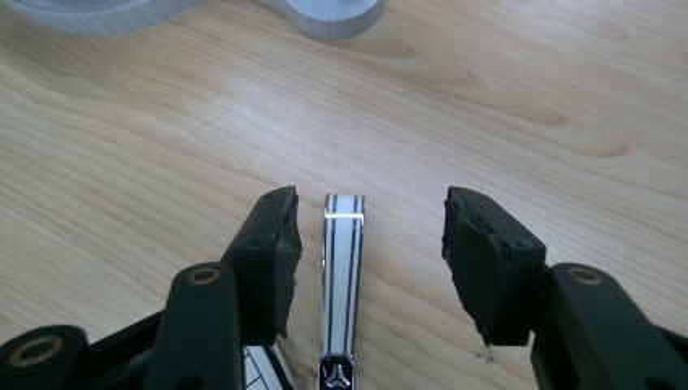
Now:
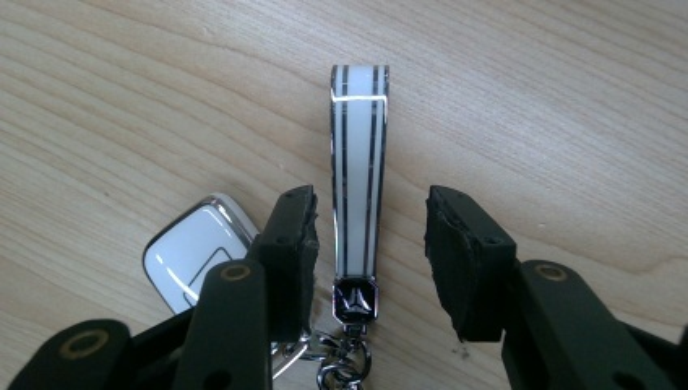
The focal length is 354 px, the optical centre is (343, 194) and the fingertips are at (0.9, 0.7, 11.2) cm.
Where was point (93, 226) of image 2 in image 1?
[121, 308]
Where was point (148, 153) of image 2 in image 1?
[178, 249]
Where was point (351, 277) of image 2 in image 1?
[333, 355]
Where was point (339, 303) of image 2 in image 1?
[323, 377]
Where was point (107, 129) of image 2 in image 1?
[149, 229]
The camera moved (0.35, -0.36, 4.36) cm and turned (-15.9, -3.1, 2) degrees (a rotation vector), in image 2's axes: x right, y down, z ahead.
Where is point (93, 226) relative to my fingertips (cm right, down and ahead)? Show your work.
Match in image 1: (121, 308)
Lens distortion: small
With the camera's turn undone = (121, 308) rotated by (15.9, 3.1, -2) degrees = (159, 211)
Shift in x = 159 - 93 = 66 px
Pixels from centre = 159 - 343 = -184 px
Depth = (focal length × move right - pixels from centre × move ahead) / shift = (354 × 0.35 - (-184) × 4.36) / 66 = (123.9 - (-802.24)) / 66 = 926.14 / 66 = 14.0 cm
Right of the camera = (x - centre x) × depth / focal length = (93 - 343) × 14.0 / 354 = -9.9 cm
Down from the camera = (y - centre y) × depth / focal length = (226 - 194) × 14.0 / 354 = 1.3 cm
Offset = (right, down, depth) - fingertips = (-9.9, 1.3, 14.0) - (0.9, 0.7, 11.2) = (-10.8, 0.6, 2.8) cm
If I closed now, would that point be between the fingertips? no
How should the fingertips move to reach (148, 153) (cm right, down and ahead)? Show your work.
Match in image 1: (178, 249)
Lens distortion: small
With the camera's turn undone = (178, 249) rotated by (15.9, 3.1, -2) degrees = (202, 155)
Shift in x = 202 - 148 = 54 px
Pixels from centre = 202 - 343 = -141 px
Depth = (focal length × move right - pixels from centre × move ahead) / shift = (354 × 0.35 - (-141) × 4.36) / 54 = (123.9 - (-614.76)) / 54 = 738.66 / 54 = 13.7 cm
Right of the camera = (x - centre x) × depth / focal length = (148 - 343) × 13.7 / 354 = -7.5 cm
Down from the camera = (y - centre y) × depth / focal length = (153 - 194) × 13.7 / 354 = -1.6 cm
Offset = (right, down, depth) - fingertips = (-7.5, -1.6, 13.7) - (0.9, 0.7, 11.2) = (-8.4, -2.3, 2.5) cm
If I closed now, would that point be between the fingertips? no
